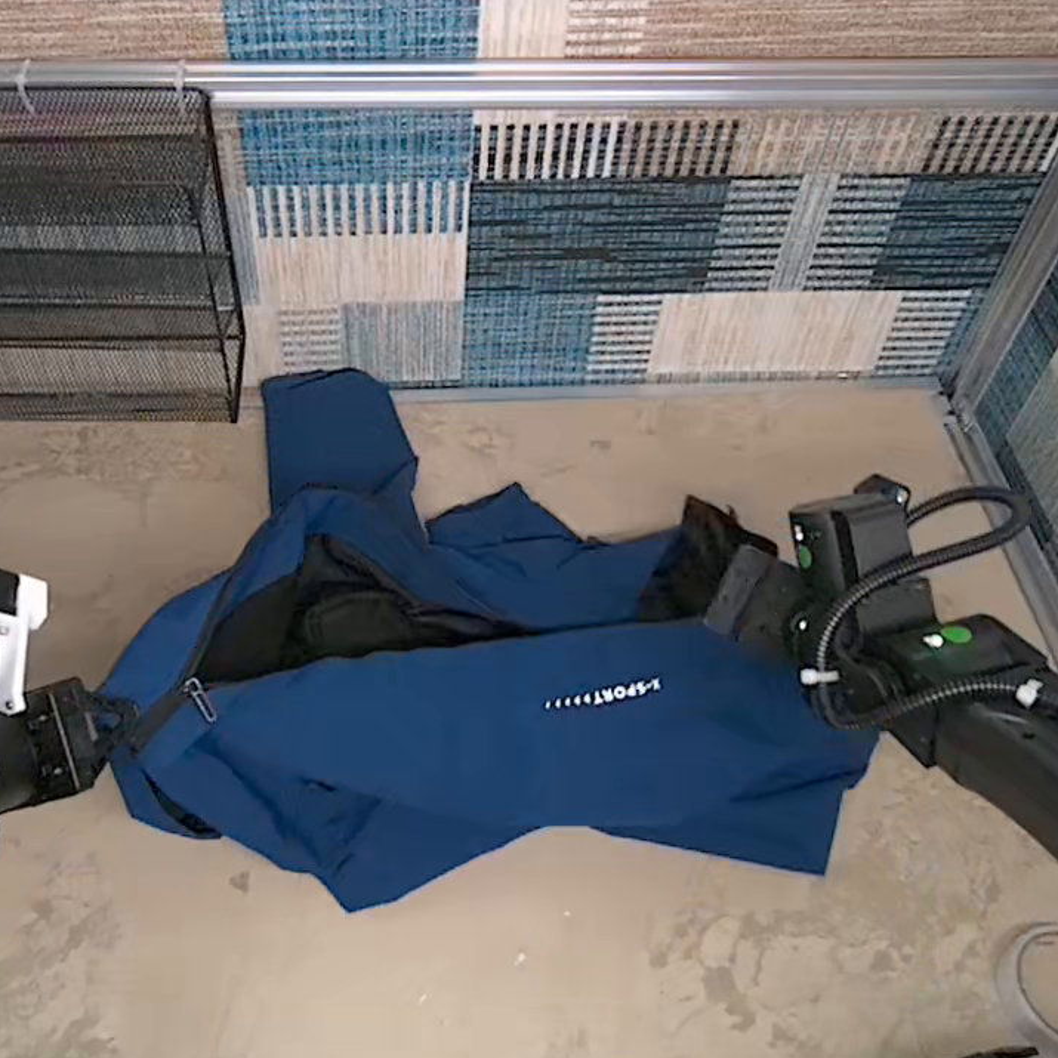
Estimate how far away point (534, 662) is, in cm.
92.8
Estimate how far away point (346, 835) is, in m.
0.869
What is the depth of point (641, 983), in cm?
84.9
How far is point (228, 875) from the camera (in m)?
0.891
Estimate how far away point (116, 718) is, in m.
0.743
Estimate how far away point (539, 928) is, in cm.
86.8
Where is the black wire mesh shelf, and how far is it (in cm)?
(9, 253), 111.9 cm
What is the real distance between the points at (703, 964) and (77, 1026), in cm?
47.1
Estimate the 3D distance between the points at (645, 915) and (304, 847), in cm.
27.2
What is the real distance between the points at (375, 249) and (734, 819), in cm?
62.5
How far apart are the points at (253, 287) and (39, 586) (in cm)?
53.4
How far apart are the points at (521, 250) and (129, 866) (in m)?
0.685
